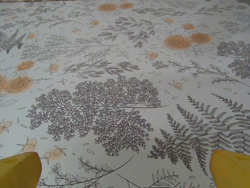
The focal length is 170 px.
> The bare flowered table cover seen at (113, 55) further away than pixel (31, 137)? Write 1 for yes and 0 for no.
1
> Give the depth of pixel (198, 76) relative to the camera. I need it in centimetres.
22.5 cm.
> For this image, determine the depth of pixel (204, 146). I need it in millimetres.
166 mm.
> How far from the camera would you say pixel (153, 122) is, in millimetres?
185 mm.
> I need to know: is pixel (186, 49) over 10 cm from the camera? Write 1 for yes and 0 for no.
1
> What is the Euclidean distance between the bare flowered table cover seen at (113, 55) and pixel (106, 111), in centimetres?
10.1 cm.
